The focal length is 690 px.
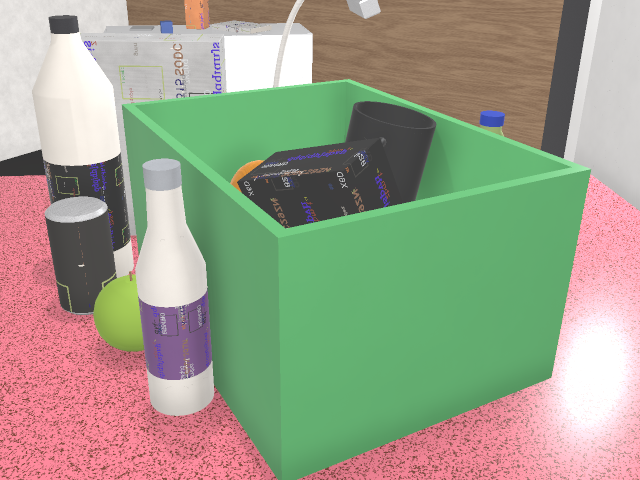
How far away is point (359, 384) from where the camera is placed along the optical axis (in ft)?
1.80

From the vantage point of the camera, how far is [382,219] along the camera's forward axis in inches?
19.51

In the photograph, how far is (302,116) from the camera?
879mm

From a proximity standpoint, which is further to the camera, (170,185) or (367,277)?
(170,185)

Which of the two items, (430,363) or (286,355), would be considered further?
(430,363)

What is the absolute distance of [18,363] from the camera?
27.38 inches

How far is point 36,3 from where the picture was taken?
3.98m

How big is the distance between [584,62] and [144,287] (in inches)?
69.13

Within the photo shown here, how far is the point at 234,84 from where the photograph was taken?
262.9cm

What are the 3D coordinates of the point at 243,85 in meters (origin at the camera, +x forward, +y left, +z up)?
(2.637, 0.294, 0.595)

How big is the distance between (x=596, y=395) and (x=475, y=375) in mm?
134

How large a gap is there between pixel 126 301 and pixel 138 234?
0.554ft

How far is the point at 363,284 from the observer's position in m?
0.51

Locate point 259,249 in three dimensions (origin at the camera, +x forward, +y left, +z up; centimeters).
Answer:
(49.0, 4.3, -0.7)

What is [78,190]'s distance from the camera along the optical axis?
0.79 metres

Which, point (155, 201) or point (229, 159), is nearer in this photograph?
point (155, 201)

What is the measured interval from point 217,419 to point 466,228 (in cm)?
28.2
